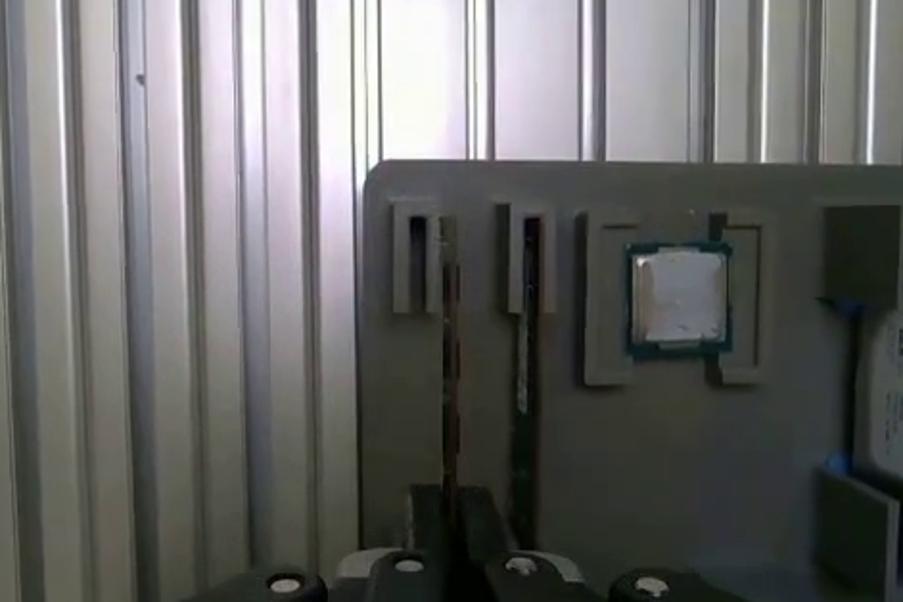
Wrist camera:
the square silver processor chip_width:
33mm
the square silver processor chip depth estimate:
246mm
